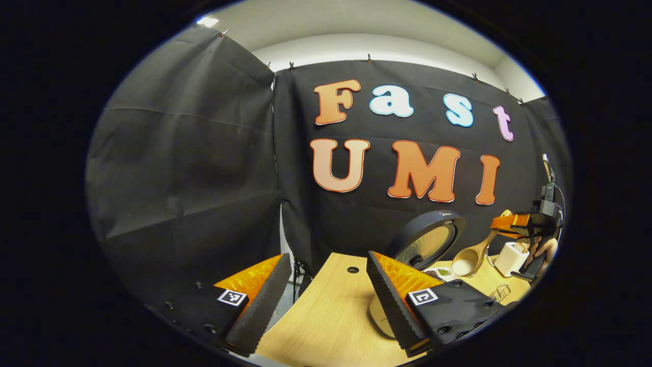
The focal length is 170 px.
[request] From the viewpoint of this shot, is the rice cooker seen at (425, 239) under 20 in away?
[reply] Yes.
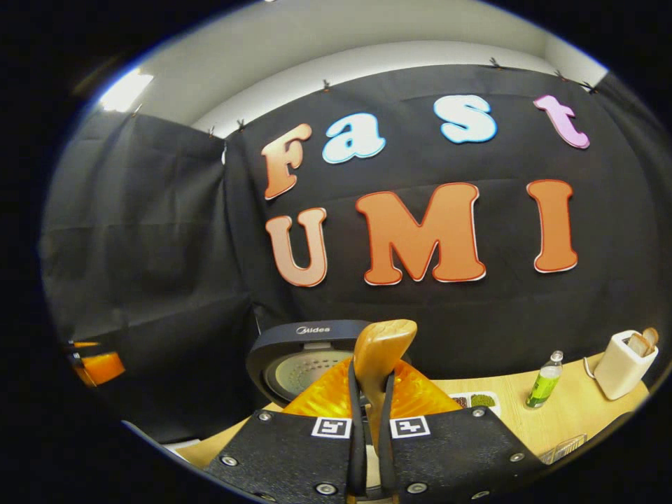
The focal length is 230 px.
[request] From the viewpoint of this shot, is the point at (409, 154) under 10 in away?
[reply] No.
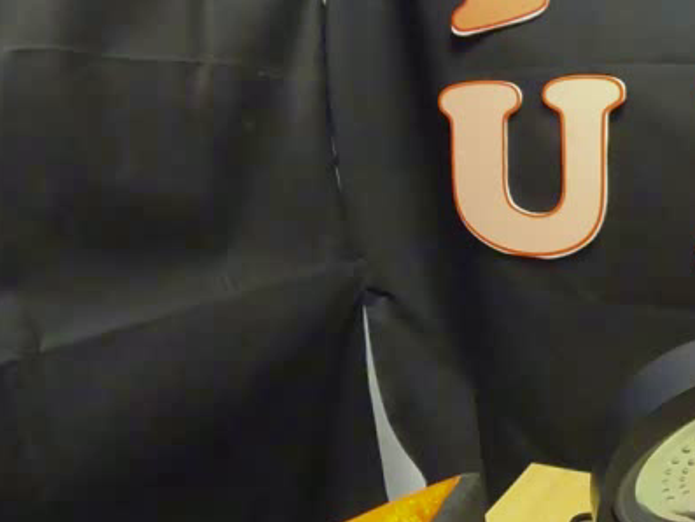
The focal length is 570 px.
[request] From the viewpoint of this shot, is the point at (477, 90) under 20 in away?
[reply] No.
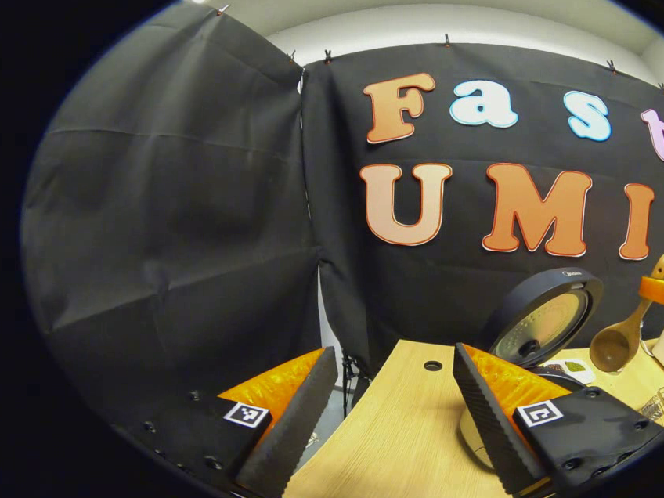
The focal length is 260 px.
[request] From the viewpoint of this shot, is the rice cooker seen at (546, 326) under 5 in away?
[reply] No.
